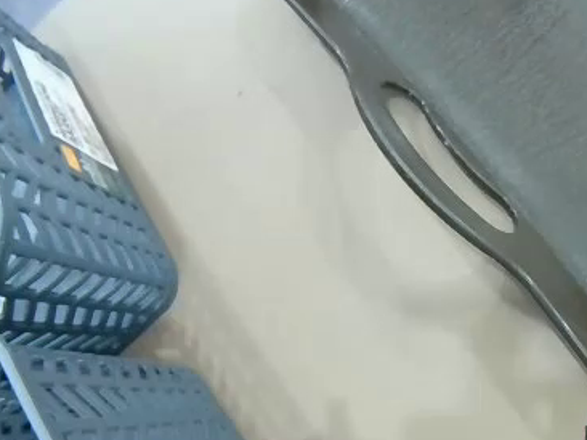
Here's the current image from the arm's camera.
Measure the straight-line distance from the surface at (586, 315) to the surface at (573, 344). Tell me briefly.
distance from the surface at (586, 315) to the surface at (573, 344) is roughly 1.8 cm
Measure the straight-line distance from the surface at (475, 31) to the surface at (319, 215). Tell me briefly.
distance from the surface at (475, 31) to the surface at (319, 215) is roughly 11.3 cm
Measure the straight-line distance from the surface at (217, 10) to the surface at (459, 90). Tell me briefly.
distance from the surface at (217, 10) to the surface at (459, 90) is roughly 14.6 cm
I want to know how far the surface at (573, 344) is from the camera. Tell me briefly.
The distance between the lens and the surface at (573, 344) is 18.9 cm.
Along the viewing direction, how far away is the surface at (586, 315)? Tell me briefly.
The range from the camera to the surface at (586, 315) is 20.1 cm.
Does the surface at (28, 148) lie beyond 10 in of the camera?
No.
